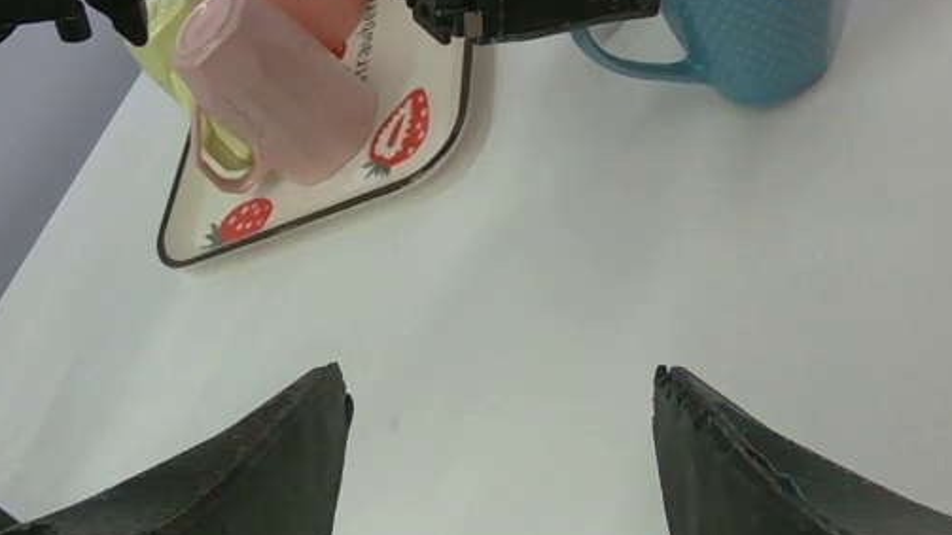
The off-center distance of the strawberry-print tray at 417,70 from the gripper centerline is 6 centimetres to the left.
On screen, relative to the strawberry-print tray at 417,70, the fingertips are lower.
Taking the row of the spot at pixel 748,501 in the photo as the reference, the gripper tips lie above it.
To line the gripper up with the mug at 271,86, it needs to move 14 centimetres to the left.
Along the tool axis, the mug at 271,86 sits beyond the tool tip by 32 centimetres.
